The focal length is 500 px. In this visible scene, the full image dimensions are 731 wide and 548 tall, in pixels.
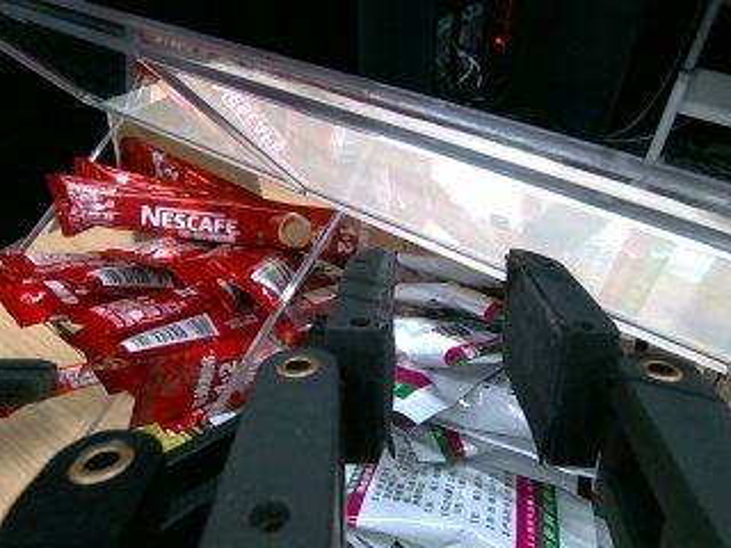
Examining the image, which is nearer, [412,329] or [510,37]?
[412,329]

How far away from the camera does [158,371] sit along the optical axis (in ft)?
0.509

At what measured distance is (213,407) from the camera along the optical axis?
17.1 centimetres

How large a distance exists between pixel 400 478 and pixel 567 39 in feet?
5.540

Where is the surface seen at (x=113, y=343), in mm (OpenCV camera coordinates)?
(-82, 23, 170)

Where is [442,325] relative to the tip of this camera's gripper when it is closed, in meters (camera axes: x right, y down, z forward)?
(0.006, 0.011, 0.052)

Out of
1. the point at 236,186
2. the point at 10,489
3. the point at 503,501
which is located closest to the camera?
the point at 503,501

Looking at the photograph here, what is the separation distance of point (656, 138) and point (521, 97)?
508mm

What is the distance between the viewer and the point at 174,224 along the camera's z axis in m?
0.215

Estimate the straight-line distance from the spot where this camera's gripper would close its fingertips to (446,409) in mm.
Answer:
60

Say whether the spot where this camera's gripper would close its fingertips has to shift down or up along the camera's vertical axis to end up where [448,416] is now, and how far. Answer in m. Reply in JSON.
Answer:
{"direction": "down", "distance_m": 0.040}

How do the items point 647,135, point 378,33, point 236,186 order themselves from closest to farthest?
1. point 236,186
2. point 378,33
3. point 647,135

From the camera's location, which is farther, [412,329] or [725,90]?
[725,90]

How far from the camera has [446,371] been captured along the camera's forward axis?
154 mm

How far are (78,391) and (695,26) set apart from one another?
173.2 cm

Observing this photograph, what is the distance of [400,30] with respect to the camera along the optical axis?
136.3 centimetres

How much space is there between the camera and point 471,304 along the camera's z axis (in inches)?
6.53

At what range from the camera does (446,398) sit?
15.1 centimetres

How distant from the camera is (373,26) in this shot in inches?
52.32

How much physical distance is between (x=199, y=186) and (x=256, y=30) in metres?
1.194

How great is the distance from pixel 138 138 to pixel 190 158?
0.076 feet

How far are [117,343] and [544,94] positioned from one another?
5.874 ft

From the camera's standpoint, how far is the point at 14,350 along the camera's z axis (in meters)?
0.462

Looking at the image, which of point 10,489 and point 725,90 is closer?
point 10,489

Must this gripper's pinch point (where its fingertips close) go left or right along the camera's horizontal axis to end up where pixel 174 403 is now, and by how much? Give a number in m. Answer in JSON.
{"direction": "left", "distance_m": 0.079}

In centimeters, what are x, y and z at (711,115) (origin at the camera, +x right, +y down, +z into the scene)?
(108.2, -49.8, 145.2)

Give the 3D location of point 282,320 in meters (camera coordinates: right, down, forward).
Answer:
(-0.030, 0.017, 0.186)
